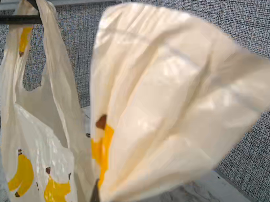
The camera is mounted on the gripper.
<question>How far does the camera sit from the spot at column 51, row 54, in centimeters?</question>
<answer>Roughly 22.0 centimeters</answer>
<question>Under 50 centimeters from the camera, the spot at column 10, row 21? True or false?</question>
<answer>True</answer>
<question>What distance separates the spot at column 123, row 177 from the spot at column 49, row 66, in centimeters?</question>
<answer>Roughly 17.5 centimeters</answer>
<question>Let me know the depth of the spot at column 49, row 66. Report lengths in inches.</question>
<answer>Roughly 8.5 inches</answer>
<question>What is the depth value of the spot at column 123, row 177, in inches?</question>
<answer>Roughly 2.9 inches</answer>
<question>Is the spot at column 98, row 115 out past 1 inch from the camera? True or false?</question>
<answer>True</answer>
